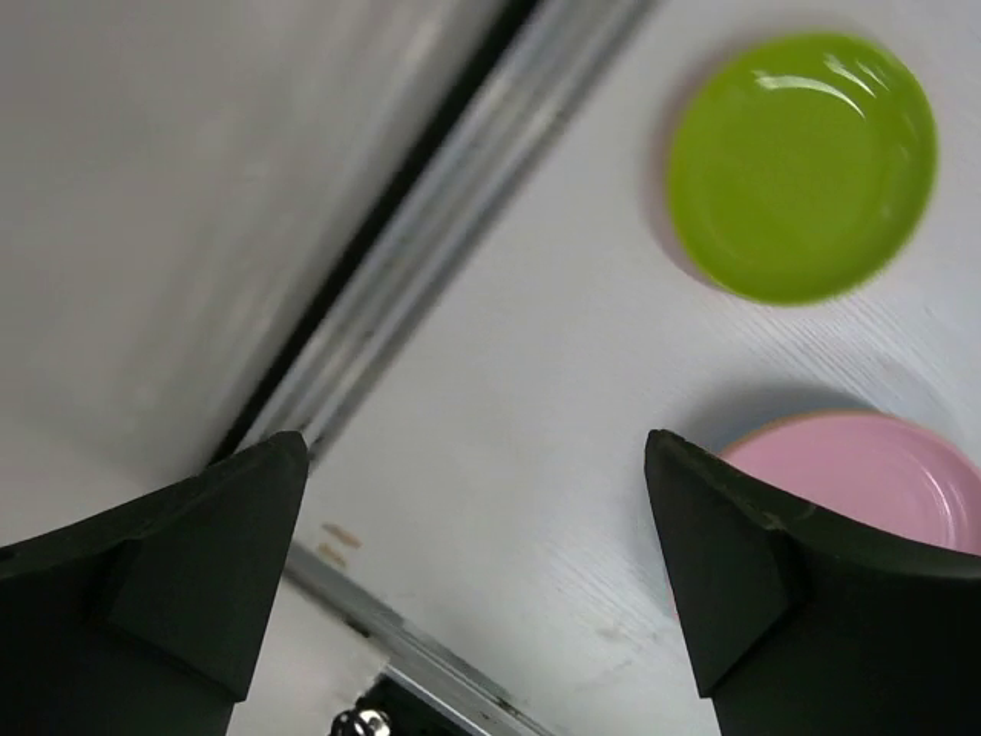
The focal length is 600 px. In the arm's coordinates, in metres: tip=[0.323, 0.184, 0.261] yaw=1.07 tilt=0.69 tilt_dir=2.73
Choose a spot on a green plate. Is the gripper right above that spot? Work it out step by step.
Green plate: pixel (802, 161)
Where the gripper would land: (513, 323)
Error right in the image ≈ 0.173 m
Error up in the image ≈ 0.098 m
Image right, in the arm's axes = (cos(yaw), sin(yaw)) = (cos(1.07), sin(1.07)) = (0.480, 0.877)
Image up, in the arm's axes = (-sin(yaw), cos(yaw)) = (-0.877, 0.480)
Move = error right × image right + error up × image up = 0.173 × (0.480, 0.877) + 0.098 × (-0.877, 0.480) = (-0.003, 0.199) m
Target = tip + move = (0.323, 0.184) + (-0.003, 0.199) = (0.320, 0.383) m
Distance to move = √((-0.003)² + 0.199²) = 0.199 m
Lined up (within 0.02 m)? 0.199 ≥ 0.02, so no
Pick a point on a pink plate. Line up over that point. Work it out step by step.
Pink plate: pixel (866, 466)
Where the gripper would land: (513, 323)
Error right in the image ≈ 0.228 m
Error up in the image ≈ -0.089 m
Image right, in the arm's axes = (cos(yaw), sin(yaw)) = (cos(1.07), sin(1.07)) = (0.480, 0.877)
Image up, in the arm's axes = (-sin(yaw), cos(yaw)) = (-0.877, 0.480)
Move = error right × image right + error up × image up = 0.228 × (0.480, 0.877) + (-0.089) × (-0.877, 0.480) = (0.187, 0.157) m
Target = tip + move = (0.323, 0.184) + (0.187, 0.157) = (0.510, 0.341) m
Distance to move = √(0.187² + 0.157²) = 0.244 m
Lined up before moving (within 0.02 m)? 0.244 ≥ 0.02, so no
